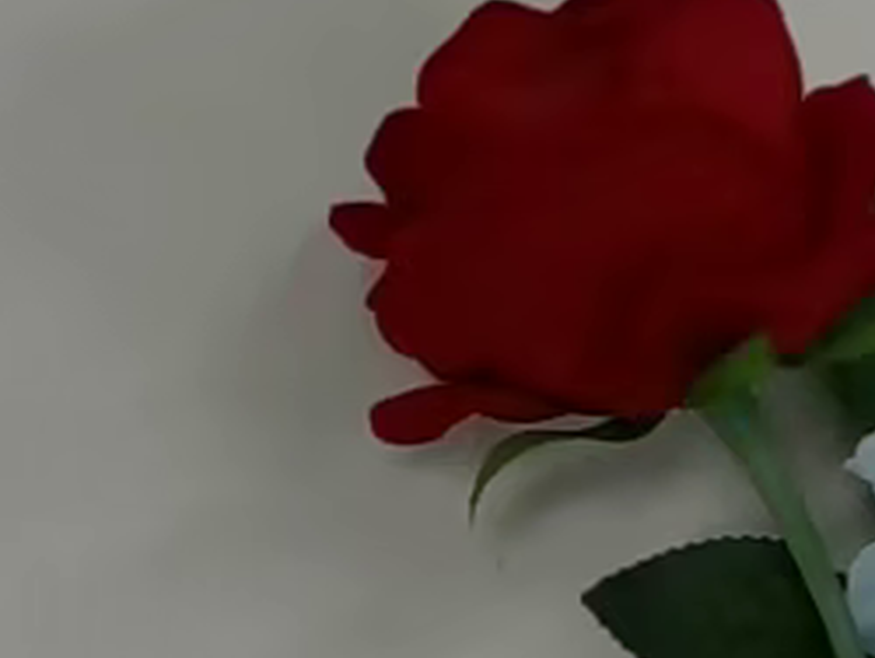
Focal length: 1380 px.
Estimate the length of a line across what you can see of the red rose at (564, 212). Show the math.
Real size ≈ 8.0 cm
Edges: (372, 288), (873, 91)
Size in pixels = sqrt((873 - 372)^2 + (288 - 91)^2) = 538 px
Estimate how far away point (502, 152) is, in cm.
18.5
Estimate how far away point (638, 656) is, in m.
0.239
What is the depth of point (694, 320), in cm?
19.0
